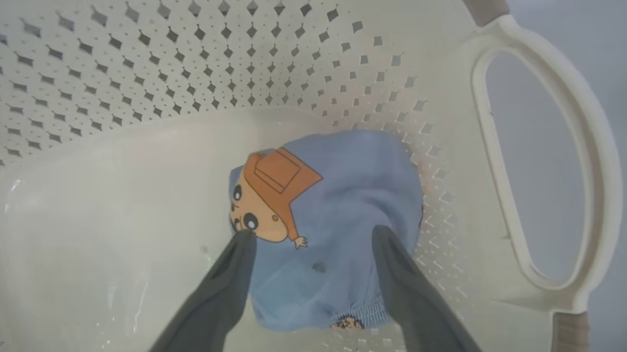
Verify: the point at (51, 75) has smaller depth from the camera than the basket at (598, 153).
no
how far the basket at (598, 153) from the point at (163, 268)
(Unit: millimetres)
about 234 millimetres
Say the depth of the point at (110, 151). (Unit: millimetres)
about 191 millimetres
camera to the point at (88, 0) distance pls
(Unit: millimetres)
about 98 millimetres
